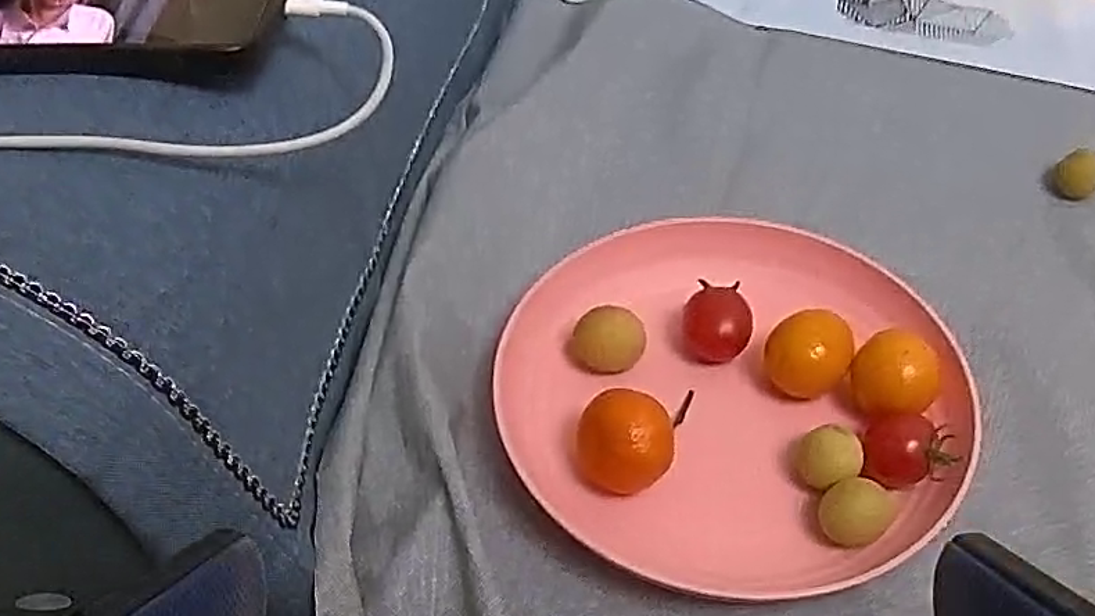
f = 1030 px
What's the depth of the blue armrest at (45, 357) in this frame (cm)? 25.1 centimetres.
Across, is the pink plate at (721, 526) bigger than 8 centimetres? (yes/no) Yes.
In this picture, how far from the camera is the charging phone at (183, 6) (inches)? 13.3 inches.
